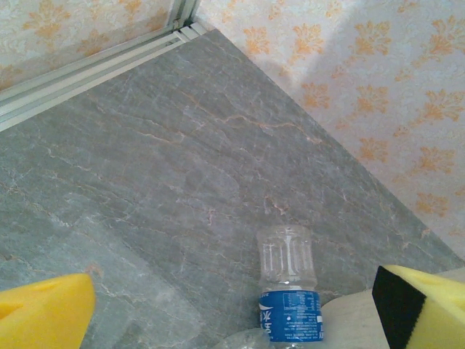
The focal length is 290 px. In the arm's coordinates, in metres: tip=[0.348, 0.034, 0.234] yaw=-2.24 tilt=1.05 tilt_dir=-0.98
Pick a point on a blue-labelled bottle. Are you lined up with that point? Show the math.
Blue-labelled bottle: pixel (290, 291)
Where the gripper would land if lowered vertically: (125, 318)
Gap right in the picture ~ 0.148 m
Gap up in the picture ~ 0.024 m
Picture right, in the arm's axes = (cos(yaw), sin(yaw)) = (cos(-2.24), sin(-2.24)) = (-0.620, -0.784)
Picture up, in the arm's axes = (-sin(yaw), cos(yaw)) = (0.784, -0.620)
Move = gap right * picture right + gap up * picture up = 0.148 * (-0.620, -0.784) + 0.024 * (0.784, -0.620) = (-0.073, -0.131) m
New position = tip + move = (0.348, 0.034) + (-0.073, -0.131) = (0.275, -0.097) m
Length of the move = sqrt((-0.073)**2 + (-0.131)**2) = 0.150 m
Lined up (within 0.02 m)? 0.150 >= 0.02, so no
